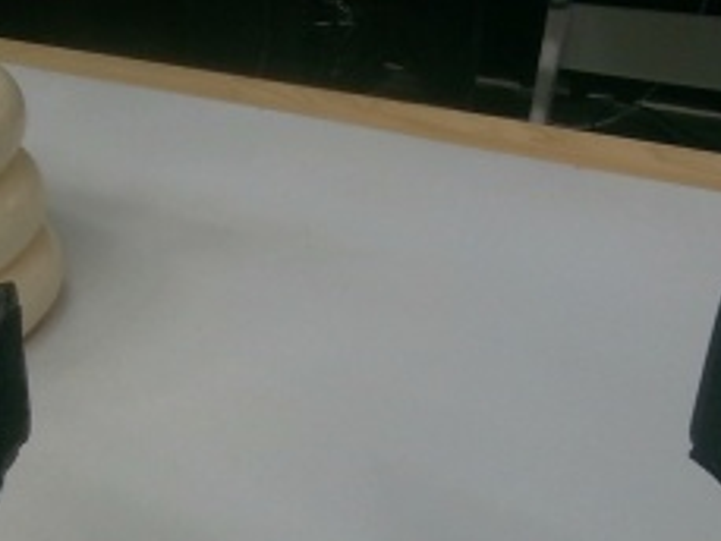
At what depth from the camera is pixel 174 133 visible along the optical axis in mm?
415

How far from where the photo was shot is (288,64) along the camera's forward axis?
1763 mm

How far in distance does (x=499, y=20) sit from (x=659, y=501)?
1.714 metres

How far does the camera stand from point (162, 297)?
10.97 inches

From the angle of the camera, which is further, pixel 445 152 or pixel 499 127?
pixel 499 127

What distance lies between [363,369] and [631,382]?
93 millimetres

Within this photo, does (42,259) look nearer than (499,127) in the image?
Yes

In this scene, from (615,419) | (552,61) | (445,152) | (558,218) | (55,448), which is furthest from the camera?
(552,61)

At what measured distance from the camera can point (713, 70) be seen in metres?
1.572

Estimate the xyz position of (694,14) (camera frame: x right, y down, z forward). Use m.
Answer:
(0.714, -0.554, 1.555)

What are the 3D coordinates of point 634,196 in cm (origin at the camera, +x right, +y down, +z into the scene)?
(13.7, -3.7, 36.1)

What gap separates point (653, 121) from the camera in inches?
77.73

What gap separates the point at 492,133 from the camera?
1.543 ft

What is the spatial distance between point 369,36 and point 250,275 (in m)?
1.794

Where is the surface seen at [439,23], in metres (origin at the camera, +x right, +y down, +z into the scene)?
(0.198, -0.639, 1.799)

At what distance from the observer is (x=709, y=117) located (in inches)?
80.10

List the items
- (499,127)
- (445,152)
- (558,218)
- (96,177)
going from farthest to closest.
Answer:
(499,127)
(445,152)
(96,177)
(558,218)

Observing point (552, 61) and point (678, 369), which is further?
point (552, 61)

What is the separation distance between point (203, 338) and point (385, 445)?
0.275 feet

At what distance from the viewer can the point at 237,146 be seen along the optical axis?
400mm

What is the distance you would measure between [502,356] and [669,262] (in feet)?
0.344

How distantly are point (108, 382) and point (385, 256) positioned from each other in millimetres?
132

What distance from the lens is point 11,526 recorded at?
0.187m
